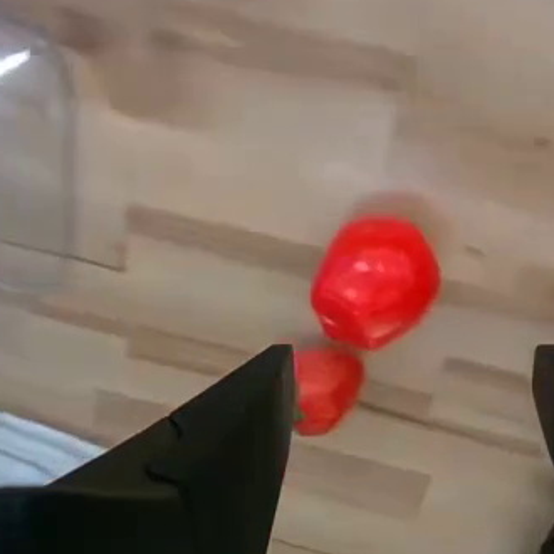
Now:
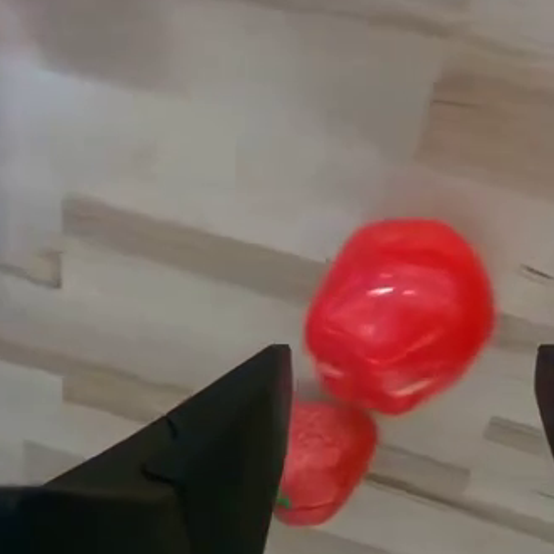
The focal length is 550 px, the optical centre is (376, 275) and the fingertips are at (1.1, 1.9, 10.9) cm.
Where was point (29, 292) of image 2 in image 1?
[101, 276]
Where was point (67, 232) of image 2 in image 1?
[130, 230]
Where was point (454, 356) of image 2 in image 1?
[413, 310]
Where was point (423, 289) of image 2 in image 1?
[390, 265]
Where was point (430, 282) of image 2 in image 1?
[394, 260]
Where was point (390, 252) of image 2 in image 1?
[366, 241]
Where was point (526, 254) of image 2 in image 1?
[466, 238]
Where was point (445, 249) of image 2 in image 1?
[404, 237]
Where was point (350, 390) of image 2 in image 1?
[341, 335]
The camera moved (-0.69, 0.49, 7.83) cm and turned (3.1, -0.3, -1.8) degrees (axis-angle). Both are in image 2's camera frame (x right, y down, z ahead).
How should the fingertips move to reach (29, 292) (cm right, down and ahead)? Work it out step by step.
Same point in image 1: (101, 276)
Lens distortion: small
Without the rotation = (101, 276) rotated by (-3.1, 0.3, 1.8) degrees = (104, 297)
Disparity in x = 104 - 29 = 75 px
Pixels from centre = 104 - 376 = -272 px
Depth = (focal length * move right - pixels from centre * move ahead) / disparity = (550 * (-0.69) - (-272) * 7.83) / 75 = (-379.5 - (-2129.76)) / 75 = 1750.26 / 75 = 23.3 cm
Right of the camera: about -14.9 cm
Down from the camera: about 0.7 cm
From the fingertips = (right, down, depth) - fingertips = (-14.9, 0.7, 23.3) - (1.1, 1.9, 10.9) = (-16.0, -1.2, 12.4) cm
Between the fingers? no
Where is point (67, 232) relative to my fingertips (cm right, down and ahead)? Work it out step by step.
Same point in image 1: (130, 230)
Lens distortion: small
Without the rotation = (130, 230) rotated by (-3.1, 0.3, 1.8) degrees = (135, 252)
Disparity in x = 135 - 67 = 68 px
Pixels from centre = 135 - 376 = -241 px
Depth = (focal length * move right - pixels from centre * move ahead) / disparity = (550 * (-0.69) - (-241) * 7.83) / 68 = (-379.5 - (-1887.03)) / 68 = 1507.53 / 68 = 22.2 cm
Right of the camera = (x - centre x) * depth / focal length = (67 - 376) * 22.2 / 550 = -12.5 cm
Down from the camera = (y - centre y) * depth / focal length = (232 - 275) * 22.2 / 550 = -1.7 cm
From the fingertips = (right, down, depth) - fingertips = (-12.5, -1.7, 22.2) - (1.1, 1.9, 10.9) = (-13.6, -3.6, 11.3) cm
Between the fingers? no
